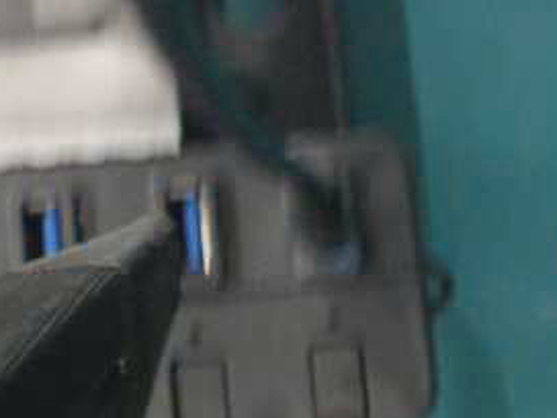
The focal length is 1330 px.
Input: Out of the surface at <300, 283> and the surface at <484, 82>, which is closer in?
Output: The surface at <300, 283>.
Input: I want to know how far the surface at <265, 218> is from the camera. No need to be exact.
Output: 20 cm.
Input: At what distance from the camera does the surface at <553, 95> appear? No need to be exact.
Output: 27 cm.
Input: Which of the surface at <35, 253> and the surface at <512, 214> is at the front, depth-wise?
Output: The surface at <35, 253>.
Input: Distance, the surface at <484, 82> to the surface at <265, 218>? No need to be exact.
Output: 8 cm.
